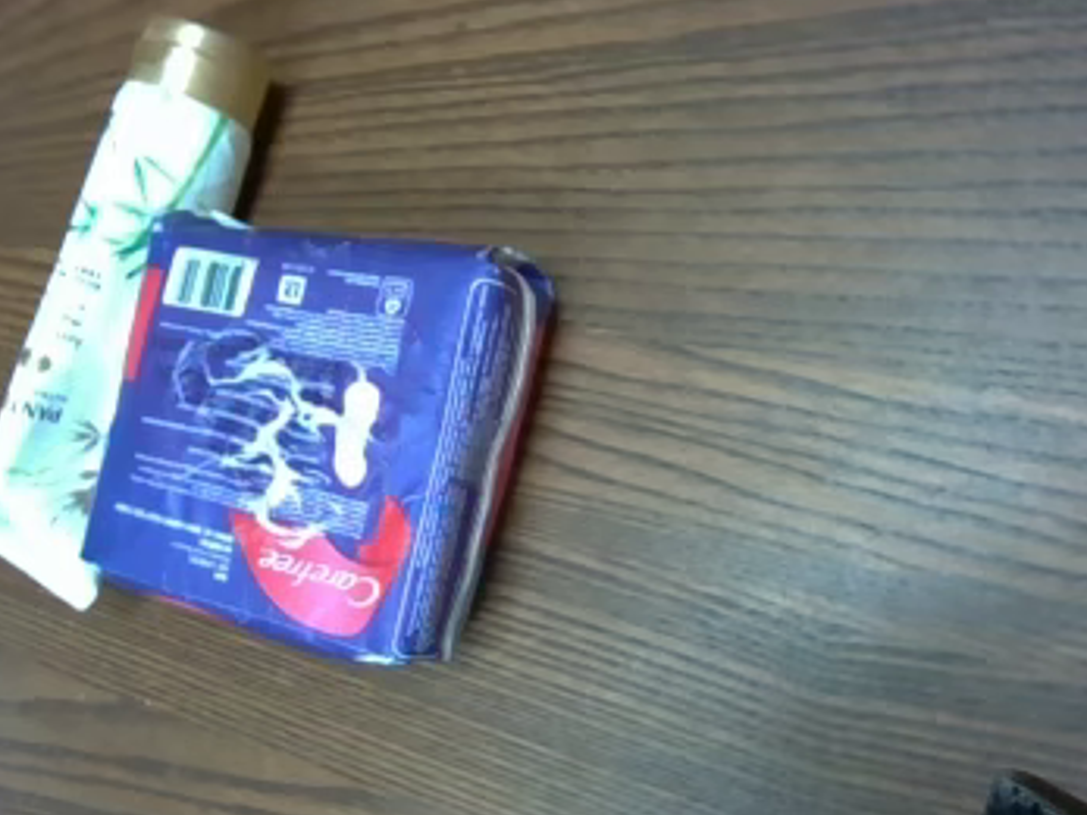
Question: Moving your eyes downward from the top of the picture, which do you hit first: the blue packet at (336, 352) or the white Pantene bottle at (167, 161)?
Answer: the white Pantene bottle

Question: Would a person facing the camera need to reach to their right to get the blue packet at (336, 352)?
Answer: yes

Question: If a sideways scanning beam hits the blue packet at (336, 352) after the white Pantene bottle at (167, 161), is it travelling toward the left or right?
Answer: right

Question: To push the small barcode at (211, 274) off the nearer of the photo's left and right edges, which side of it do I poke, right or left?
Answer: right

